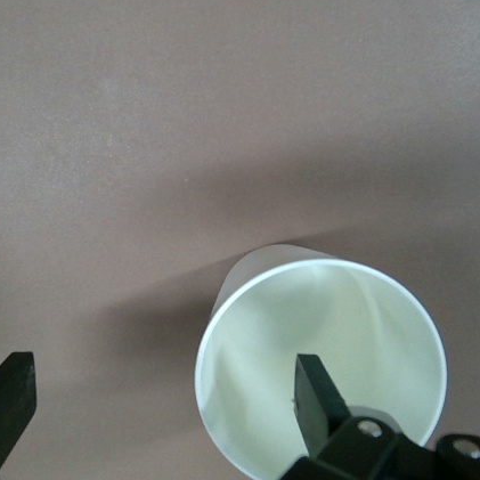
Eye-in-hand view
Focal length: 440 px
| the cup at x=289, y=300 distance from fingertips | 79 millimetres |
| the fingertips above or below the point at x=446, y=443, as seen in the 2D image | above |
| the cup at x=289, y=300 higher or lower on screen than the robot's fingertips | higher |
